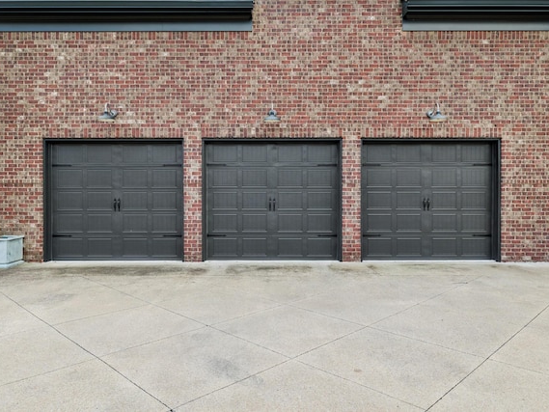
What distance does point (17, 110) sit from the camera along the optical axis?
788 cm

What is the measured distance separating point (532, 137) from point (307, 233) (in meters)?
5.39

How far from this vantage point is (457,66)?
814cm

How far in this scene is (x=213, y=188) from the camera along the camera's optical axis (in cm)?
826

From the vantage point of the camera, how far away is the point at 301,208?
836cm

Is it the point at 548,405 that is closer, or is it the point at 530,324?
the point at 548,405

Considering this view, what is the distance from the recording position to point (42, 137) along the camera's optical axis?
7.93m

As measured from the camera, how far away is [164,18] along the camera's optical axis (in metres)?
7.91

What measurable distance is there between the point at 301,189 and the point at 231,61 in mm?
3250

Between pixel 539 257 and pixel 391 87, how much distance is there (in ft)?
16.5

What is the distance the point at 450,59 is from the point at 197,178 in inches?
243

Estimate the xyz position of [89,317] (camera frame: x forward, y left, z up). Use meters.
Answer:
(4.52, 2.32, -1.40)

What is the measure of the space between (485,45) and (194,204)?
7308 millimetres

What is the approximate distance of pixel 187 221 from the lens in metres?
8.08

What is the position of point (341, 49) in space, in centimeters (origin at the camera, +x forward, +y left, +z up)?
(808, -146, 344)

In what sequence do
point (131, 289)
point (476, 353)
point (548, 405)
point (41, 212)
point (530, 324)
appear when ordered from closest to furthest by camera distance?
1. point (548, 405)
2. point (476, 353)
3. point (530, 324)
4. point (131, 289)
5. point (41, 212)

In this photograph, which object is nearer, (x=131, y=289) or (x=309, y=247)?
(x=131, y=289)

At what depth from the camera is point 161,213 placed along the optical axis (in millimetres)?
8234

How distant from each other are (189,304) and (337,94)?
5526mm

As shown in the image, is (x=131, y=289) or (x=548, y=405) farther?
(x=131, y=289)

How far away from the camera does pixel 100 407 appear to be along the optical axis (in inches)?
104

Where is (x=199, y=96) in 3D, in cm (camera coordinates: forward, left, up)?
(801, 166, 243)

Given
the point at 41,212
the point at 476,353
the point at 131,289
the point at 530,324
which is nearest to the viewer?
the point at 476,353
